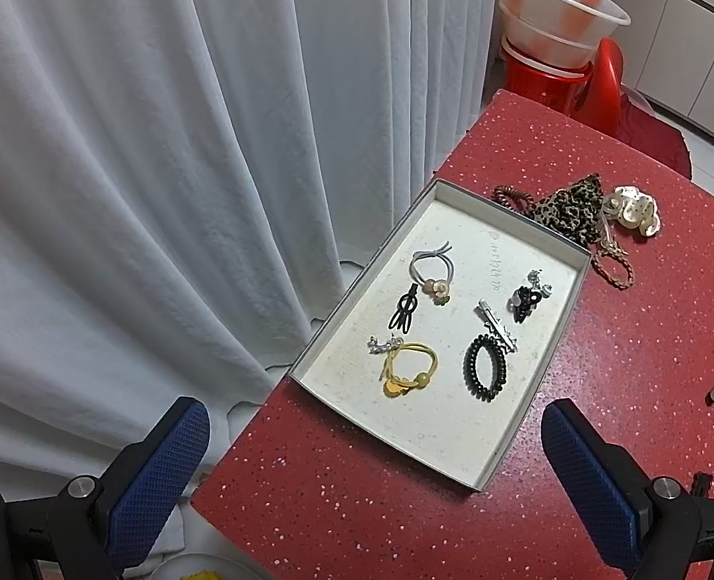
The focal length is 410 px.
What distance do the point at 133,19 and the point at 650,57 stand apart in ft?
6.218

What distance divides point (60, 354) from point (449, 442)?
43.0cm

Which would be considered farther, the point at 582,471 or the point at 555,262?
the point at 555,262

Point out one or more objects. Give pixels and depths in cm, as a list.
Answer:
- red speckled table [666,296]: 40.5 cm

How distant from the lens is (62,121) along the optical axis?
25.8cm

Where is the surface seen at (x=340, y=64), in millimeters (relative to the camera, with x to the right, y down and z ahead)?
(-29, -355, 569)

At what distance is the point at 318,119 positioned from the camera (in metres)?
0.643

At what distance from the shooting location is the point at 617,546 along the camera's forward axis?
0.200 ft

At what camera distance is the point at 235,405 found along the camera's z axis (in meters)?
0.914

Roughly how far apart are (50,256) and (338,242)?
68.1cm

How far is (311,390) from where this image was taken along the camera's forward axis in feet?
1.303

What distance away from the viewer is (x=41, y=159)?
0.864 feet

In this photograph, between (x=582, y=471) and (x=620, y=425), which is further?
(x=620, y=425)

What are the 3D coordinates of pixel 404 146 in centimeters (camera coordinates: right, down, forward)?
(9.8, -30.4, 82.2)

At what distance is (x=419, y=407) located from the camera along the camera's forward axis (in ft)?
1.238

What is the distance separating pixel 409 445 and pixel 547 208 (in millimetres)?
324

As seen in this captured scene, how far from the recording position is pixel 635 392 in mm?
357

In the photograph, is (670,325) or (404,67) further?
(404,67)
